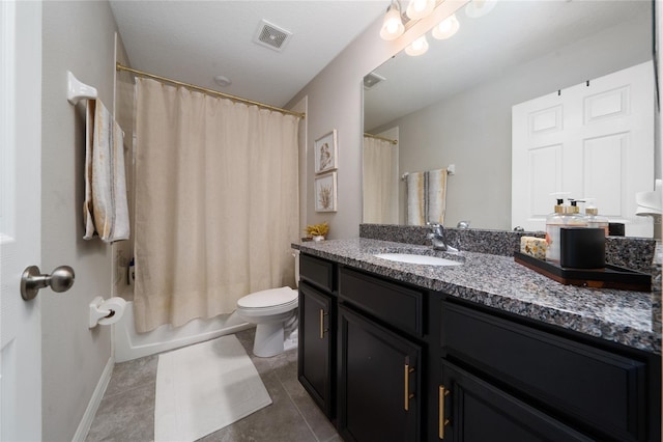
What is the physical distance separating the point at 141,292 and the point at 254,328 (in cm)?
93

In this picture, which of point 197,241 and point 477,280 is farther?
point 197,241

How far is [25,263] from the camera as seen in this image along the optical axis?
0.44m

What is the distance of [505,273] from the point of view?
26.8 inches

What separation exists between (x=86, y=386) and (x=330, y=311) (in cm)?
127

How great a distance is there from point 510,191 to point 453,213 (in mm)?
257

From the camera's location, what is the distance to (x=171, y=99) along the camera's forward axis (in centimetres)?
184

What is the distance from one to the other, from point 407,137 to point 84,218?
5.62 feet

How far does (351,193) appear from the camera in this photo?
1.80 metres

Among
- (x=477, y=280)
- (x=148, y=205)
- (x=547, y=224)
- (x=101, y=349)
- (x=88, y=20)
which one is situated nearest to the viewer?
(x=477, y=280)

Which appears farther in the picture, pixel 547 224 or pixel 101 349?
pixel 101 349

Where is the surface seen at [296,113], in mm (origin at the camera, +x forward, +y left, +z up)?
(2340, 345, 1065)

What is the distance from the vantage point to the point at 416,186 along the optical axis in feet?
4.49

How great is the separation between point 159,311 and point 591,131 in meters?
2.58

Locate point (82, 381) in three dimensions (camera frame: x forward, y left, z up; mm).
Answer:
(1106, 1170, -752)

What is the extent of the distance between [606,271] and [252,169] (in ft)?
7.16

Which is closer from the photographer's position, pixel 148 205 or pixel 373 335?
pixel 373 335

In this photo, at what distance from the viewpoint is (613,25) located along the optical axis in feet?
2.45

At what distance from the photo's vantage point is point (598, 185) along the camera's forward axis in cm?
77

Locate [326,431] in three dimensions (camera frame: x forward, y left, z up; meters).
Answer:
(1.14, 0.02, -1.01)

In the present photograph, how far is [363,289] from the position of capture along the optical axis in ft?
2.86

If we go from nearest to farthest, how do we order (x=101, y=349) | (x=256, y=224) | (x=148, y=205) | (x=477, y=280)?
(x=477, y=280) < (x=101, y=349) < (x=148, y=205) < (x=256, y=224)

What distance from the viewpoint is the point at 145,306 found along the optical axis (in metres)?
1.74
